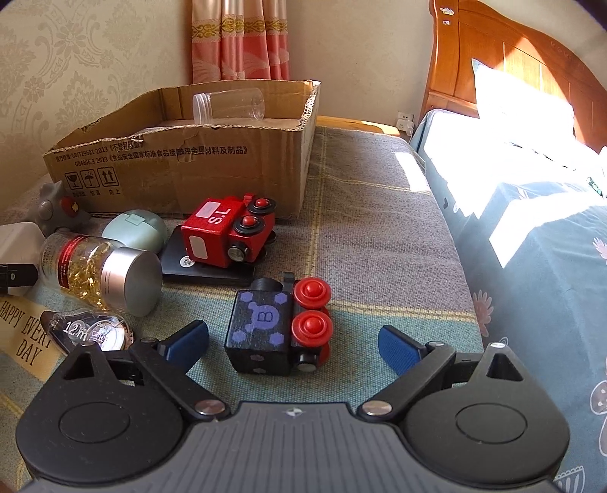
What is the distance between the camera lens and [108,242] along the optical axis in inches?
5.69

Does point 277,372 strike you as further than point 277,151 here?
No

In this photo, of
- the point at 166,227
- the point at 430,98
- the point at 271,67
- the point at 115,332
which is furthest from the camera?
the point at 430,98

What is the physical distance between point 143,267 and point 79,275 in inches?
1.72

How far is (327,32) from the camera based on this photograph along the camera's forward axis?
1.000 metres

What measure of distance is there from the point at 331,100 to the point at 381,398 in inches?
57.56

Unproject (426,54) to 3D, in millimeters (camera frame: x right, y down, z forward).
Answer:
(650, -1004, 992)

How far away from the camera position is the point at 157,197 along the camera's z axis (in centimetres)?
20.9

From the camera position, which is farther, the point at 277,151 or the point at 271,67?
the point at 271,67

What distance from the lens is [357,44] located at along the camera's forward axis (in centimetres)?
102.9

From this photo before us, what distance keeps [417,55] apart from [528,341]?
1319 millimetres

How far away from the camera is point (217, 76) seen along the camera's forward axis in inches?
28.71

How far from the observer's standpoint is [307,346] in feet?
0.367

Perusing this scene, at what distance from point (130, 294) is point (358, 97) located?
4.696 ft

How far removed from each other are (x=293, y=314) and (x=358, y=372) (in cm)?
5.4

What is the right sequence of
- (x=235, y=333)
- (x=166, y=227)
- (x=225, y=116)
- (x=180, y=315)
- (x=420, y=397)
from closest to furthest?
1. (x=420, y=397)
2. (x=235, y=333)
3. (x=180, y=315)
4. (x=166, y=227)
5. (x=225, y=116)

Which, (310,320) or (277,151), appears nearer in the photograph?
(310,320)

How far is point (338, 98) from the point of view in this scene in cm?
123.7

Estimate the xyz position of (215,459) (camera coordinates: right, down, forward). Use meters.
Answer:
(-0.014, 0.036, 0.040)

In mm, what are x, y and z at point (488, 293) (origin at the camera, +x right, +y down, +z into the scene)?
(461, 80, 551)

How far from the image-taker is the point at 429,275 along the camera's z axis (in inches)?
7.48

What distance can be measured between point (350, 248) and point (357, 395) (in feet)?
0.358

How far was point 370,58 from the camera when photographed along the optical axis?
42.13 inches
